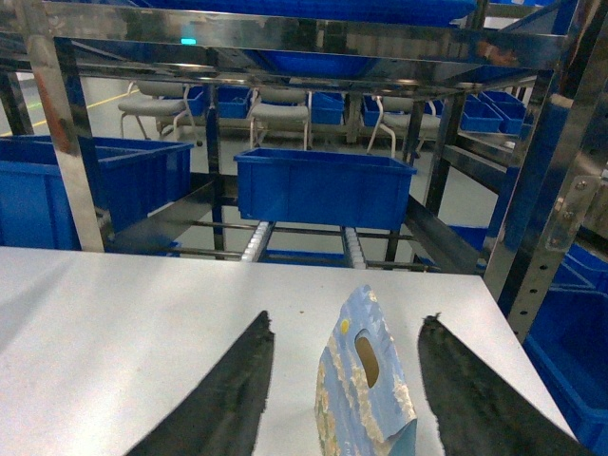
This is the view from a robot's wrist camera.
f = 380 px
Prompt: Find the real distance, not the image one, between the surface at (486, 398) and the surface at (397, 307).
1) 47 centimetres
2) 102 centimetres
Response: 1

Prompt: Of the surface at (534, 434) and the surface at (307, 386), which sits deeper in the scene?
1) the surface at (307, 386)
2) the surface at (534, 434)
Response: 1

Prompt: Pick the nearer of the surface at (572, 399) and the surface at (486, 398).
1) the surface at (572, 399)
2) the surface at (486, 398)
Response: 2

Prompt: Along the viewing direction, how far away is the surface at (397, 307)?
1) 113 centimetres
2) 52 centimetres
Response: 2

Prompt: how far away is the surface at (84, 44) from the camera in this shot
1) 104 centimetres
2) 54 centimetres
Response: 2

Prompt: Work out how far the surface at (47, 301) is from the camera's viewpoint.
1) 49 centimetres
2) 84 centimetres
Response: 1

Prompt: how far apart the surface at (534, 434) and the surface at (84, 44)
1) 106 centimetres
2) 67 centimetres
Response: 2

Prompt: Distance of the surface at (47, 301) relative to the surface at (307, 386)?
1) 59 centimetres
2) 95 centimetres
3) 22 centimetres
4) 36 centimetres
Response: 4

